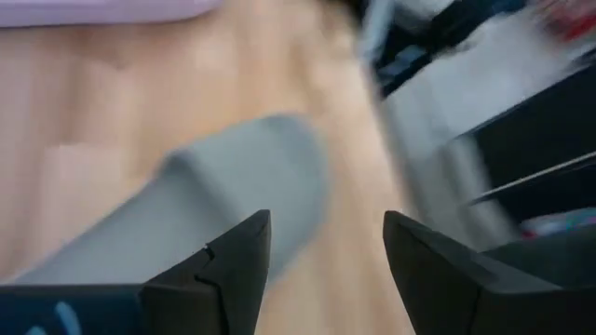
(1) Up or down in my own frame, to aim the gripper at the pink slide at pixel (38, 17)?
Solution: Up
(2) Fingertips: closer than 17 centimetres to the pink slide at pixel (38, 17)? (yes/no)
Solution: No
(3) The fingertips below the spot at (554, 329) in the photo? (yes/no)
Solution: No
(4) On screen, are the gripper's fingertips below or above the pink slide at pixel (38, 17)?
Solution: Below
